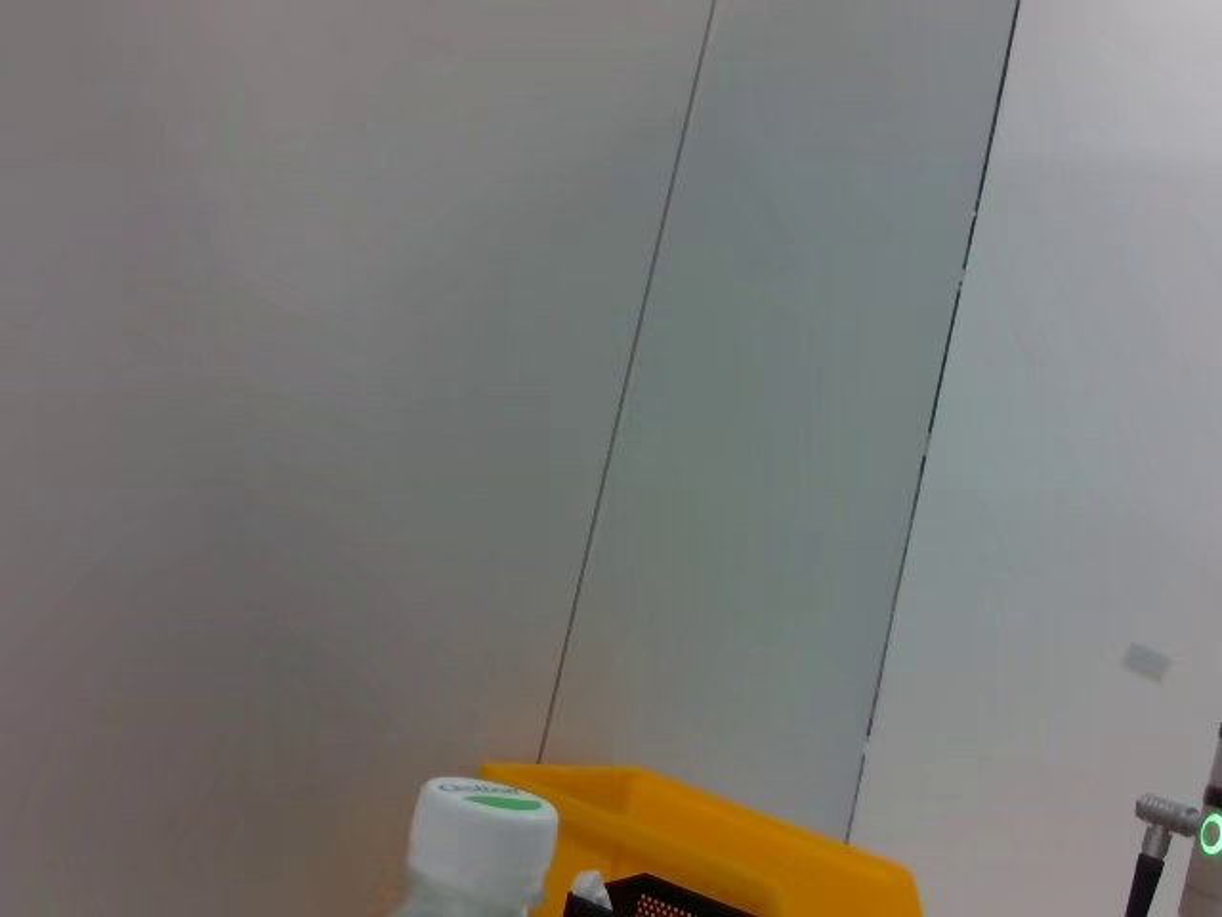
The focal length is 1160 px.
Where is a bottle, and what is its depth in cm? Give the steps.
Pixel: (482, 845)
Edge pixels: (408, 843), (548, 865)
Apparent size = √((548 - 408)² + (865 - 843)²) = 142 px
Actual size ≈ 3.1 cm
Distance = focal length · actual size / apparent size = 1160 · 3.1 / 142 = 25.3 cm
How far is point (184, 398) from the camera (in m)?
0.482
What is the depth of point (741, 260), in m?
0.768
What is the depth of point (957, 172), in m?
0.987
